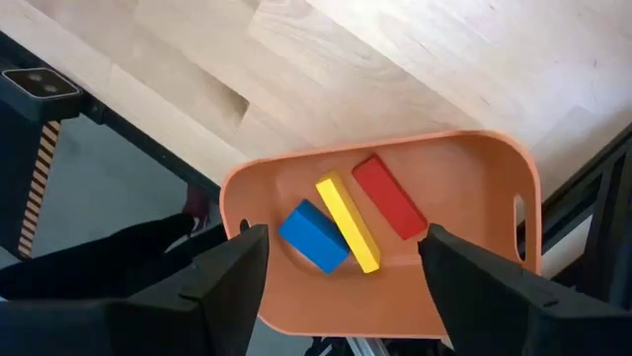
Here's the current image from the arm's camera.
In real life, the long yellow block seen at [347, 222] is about 9 cm long.
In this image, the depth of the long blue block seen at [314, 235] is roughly 28 cm.
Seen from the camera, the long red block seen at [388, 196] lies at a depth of 27 cm.
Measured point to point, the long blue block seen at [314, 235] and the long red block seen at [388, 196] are 7 cm apart.
